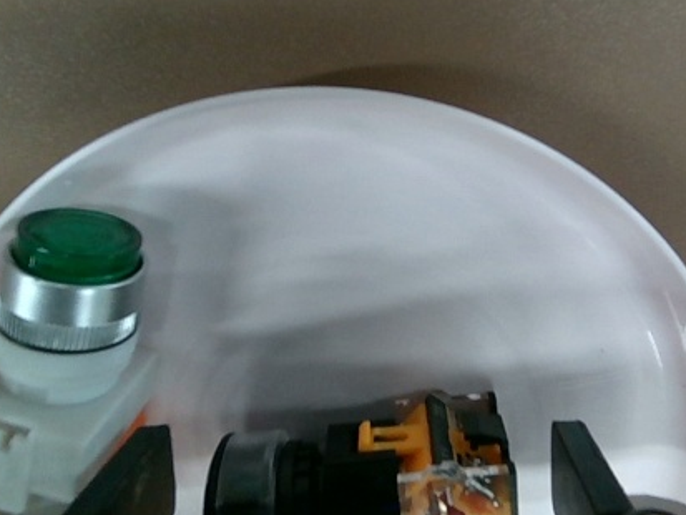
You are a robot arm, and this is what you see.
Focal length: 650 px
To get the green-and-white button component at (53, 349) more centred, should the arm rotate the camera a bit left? yes
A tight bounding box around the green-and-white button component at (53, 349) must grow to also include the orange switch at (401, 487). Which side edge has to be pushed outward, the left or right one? right
